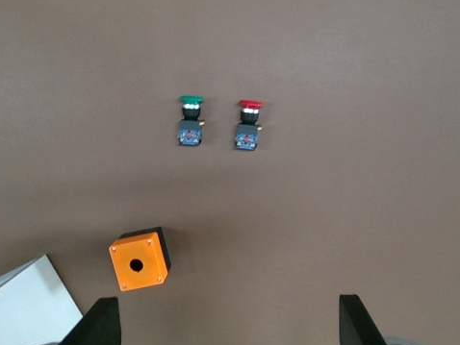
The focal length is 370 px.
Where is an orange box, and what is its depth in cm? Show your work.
Pixel: (140, 256)
Opposite edges: (114, 266), (167, 252)
Size in the image = √((167 − 114)² + (266 − 252)²) = 55 px
Actual size ≈ 8.6 cm
Distance from the camera = focal length × actual size ÷ size in the image = 370 × 8.6 ÷ 55 = 57.9 cm
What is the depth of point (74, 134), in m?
0.62
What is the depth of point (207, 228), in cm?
64.9
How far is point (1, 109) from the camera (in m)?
0.61
